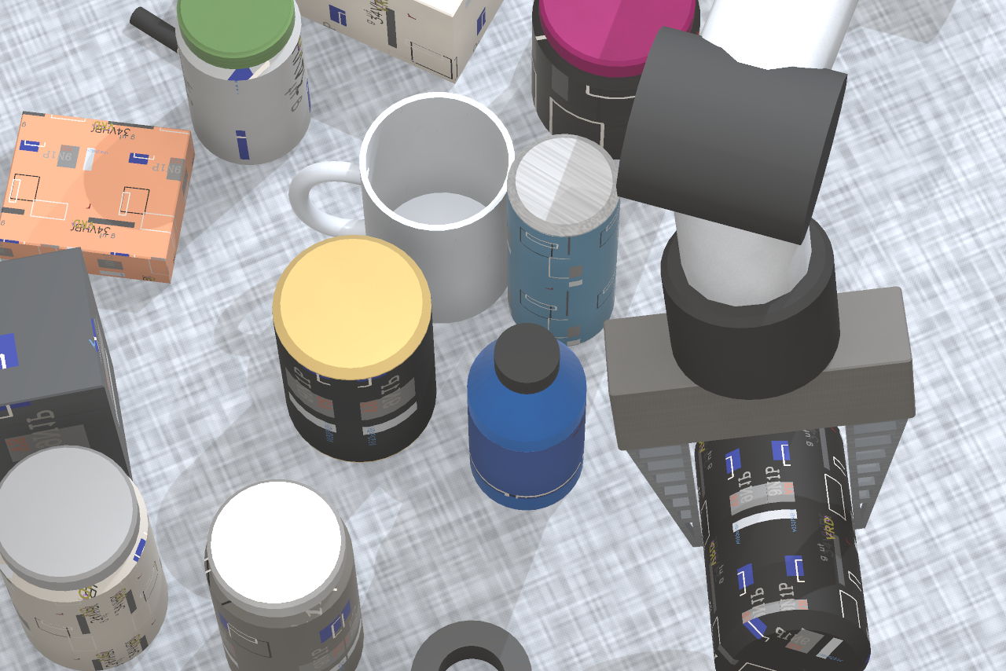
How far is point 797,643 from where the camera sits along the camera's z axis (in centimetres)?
143.4

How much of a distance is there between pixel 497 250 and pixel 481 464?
0.346 ft

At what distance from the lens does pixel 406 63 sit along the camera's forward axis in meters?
1.751

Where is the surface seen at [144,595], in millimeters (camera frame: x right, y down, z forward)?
(-165, 120, 1566)

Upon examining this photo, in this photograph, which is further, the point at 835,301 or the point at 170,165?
the point at 170,165

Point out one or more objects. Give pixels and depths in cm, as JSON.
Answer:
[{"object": "jar", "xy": [80, 559], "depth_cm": 151.0}, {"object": "bottle", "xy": [526, 418], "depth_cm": 156.2}]

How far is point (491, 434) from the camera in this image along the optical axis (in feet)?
5.169

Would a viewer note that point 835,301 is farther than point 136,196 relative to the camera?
No

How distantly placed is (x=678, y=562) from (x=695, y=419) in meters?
0.251

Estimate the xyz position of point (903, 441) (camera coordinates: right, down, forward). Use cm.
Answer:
(19.6, 5.2, 166.4)

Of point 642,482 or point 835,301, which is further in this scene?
point 642,482

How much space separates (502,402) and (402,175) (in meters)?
0.174

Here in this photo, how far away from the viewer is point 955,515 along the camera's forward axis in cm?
164.8

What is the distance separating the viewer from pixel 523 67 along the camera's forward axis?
1.750m

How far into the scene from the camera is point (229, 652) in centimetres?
157.5

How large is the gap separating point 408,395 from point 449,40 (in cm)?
20.3

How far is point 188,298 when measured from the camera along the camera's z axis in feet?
5.568

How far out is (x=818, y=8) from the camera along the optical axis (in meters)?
1.292
